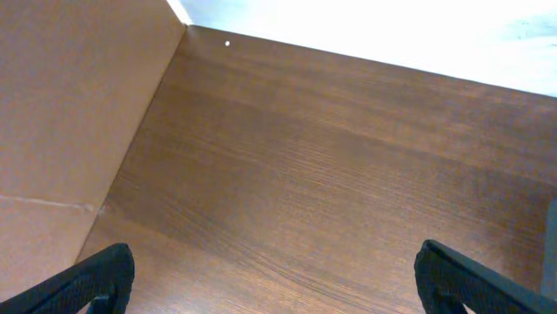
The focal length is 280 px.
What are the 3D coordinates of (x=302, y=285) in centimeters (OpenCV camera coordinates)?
(3.5, 20.1, 44.4)

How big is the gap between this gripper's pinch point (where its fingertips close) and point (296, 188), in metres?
0.394

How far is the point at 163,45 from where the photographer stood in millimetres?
577

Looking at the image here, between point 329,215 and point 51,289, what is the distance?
427 millimetres

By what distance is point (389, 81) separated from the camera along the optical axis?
0.513 m

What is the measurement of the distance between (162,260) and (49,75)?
33.1cm

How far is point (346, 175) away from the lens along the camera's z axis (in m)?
0.480

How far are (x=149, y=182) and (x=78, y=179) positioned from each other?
0.368ft

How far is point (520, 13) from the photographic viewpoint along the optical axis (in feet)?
1.128

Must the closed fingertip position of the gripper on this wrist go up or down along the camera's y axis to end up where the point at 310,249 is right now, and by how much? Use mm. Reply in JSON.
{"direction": "down", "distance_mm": 113}

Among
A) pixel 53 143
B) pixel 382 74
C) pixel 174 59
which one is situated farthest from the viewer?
pixel 174 59

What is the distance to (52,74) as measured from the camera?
389 millimetres

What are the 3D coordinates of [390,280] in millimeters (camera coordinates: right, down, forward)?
(167, 185, 425)

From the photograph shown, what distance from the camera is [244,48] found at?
58.6cm

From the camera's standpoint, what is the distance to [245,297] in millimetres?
452

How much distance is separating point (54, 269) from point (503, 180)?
2.493 ft

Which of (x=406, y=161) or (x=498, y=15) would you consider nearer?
(x=498, y=15)

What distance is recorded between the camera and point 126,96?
524 mm

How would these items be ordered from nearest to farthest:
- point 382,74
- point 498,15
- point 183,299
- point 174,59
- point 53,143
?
point 498,15 → point 53,143 → point 183,299 → point 382,74 → point 174,59

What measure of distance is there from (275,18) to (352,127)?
24.3 cm

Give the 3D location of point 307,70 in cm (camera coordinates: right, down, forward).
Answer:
(5.4, -16.9, 54.8)

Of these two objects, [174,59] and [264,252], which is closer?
[264,252]

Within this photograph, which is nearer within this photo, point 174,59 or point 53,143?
point 53,143

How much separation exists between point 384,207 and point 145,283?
1.398ft

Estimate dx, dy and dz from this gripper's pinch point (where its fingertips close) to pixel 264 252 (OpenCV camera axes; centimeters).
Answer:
(-2.5, 12.3, 37.2)

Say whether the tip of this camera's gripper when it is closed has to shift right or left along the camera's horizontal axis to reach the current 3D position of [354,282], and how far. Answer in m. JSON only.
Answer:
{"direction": "right", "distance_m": 0.116}

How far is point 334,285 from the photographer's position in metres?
0.436
